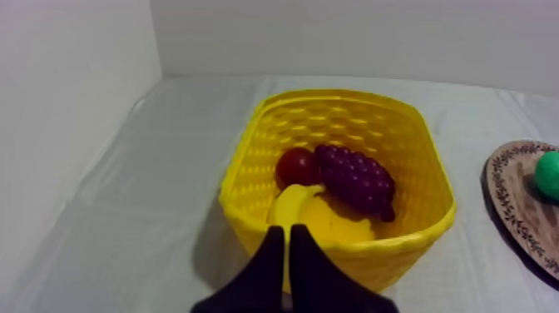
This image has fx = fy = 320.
How far away from the viewer does the basket near (415,242) sit? Answer in a sentence. (Use 'missing' if it's out of view.)
That's 20.2 cm.
Could you estimate how far the small red fruit is from the camera? Tell me briefly. (Use 'missing' if it's out of view.)
37.6 cm or so.
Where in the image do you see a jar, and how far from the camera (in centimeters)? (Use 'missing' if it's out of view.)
missing
Which one is more in the foreground, pixel (185,138) or pixel (230,199)? Tell me briefly.
pixel (230,199)
